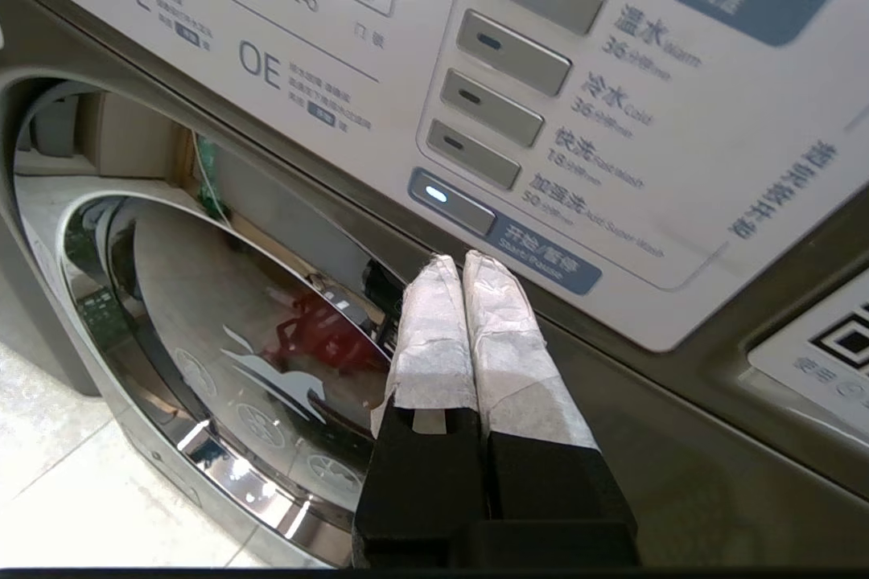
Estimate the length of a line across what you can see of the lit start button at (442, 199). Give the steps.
Real span: about 3.1 cm
Endpoints: (412, 182), (491, 227)
Apparent span = sqrt((491 - 412)^2 + (227 - 182)^2) = 91 px
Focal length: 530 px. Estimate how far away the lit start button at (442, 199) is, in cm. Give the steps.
Depth = focal length * real span / apparent span = 530 * 3.1 / 91 = 18.1 cm
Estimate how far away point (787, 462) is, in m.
0.162
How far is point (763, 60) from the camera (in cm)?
10.6
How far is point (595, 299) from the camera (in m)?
0.171
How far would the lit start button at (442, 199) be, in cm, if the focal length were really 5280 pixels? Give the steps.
Depth = focal length * real span / apparent span = 5280 * 3.1 / 91 = 179.9 cm
